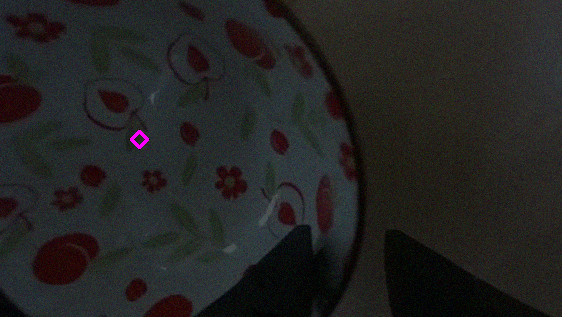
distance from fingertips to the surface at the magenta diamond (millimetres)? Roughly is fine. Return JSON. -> {"value_mm": 82}
